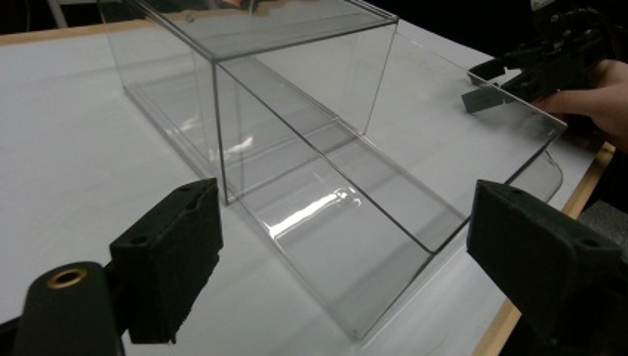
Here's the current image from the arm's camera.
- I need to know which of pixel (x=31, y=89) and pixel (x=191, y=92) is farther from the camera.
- Pixel (x=31, y=89)
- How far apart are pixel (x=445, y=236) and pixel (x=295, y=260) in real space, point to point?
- Around 115 millimetres
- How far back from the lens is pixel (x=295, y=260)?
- Around 210 millimetres
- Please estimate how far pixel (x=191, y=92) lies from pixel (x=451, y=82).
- Around 188 millimetres
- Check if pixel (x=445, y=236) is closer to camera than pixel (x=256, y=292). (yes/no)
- No
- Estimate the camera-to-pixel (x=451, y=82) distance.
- Around 245 millimetres
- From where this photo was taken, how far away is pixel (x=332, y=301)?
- Around 192 millimetres
